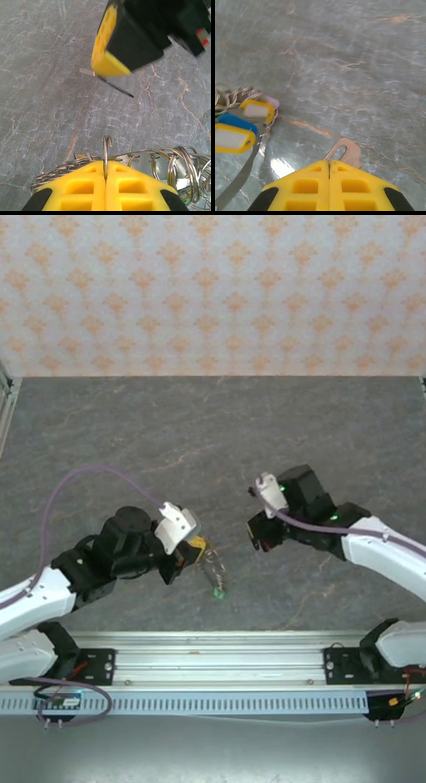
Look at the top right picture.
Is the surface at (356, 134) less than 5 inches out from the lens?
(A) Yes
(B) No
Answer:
B
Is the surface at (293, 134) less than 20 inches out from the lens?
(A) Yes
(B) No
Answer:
A
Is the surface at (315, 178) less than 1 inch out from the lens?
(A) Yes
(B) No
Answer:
B
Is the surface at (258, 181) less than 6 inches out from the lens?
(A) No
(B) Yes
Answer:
A
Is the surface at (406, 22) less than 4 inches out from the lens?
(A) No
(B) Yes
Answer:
A
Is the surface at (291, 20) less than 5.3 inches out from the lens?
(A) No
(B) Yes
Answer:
A
